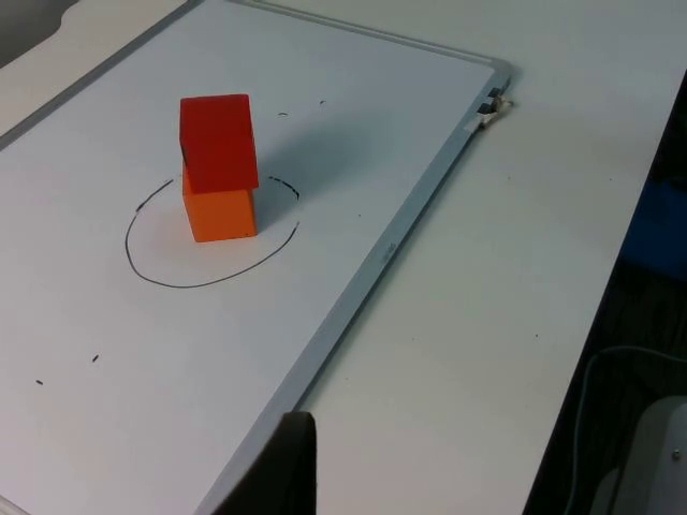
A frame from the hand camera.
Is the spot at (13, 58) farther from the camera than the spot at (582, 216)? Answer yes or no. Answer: yes
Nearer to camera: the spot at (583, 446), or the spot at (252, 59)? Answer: the spot at (252, 59)
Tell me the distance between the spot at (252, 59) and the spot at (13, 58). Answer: ~31.5 centimetres
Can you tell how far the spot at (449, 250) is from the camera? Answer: ~52.3 centimetres
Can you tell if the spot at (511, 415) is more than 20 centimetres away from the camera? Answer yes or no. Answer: yes
